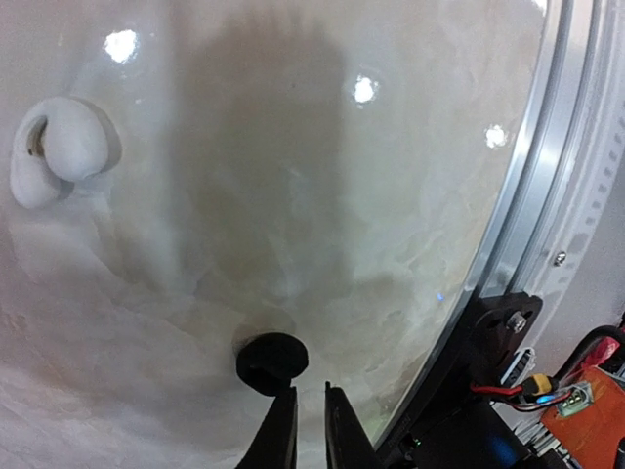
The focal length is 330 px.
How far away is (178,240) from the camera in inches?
3.34

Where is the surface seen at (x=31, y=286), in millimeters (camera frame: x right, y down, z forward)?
(-83, 17, 74)

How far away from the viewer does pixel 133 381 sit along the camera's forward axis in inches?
3.99

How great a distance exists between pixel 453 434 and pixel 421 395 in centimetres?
3.2

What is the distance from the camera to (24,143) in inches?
2.30

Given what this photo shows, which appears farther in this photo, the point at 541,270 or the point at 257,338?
the point at 541,270

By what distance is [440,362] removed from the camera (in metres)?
0.153

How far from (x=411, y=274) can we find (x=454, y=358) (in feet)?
0.224

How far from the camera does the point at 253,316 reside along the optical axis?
0.105 meters

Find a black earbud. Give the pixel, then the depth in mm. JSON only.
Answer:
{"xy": [271, 362], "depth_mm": 108}

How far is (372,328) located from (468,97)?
0.304 ft

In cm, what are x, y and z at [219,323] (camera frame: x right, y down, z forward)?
(-2.9, 3.0, 10.2)

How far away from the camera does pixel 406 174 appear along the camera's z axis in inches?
3.92

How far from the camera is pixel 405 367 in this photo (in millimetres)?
152

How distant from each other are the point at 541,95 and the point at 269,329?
139 millimetres

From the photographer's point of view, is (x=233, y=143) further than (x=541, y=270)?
No

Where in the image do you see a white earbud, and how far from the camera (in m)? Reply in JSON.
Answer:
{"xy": [54, 147], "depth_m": 0.054}

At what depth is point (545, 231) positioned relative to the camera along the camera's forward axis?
0.143m
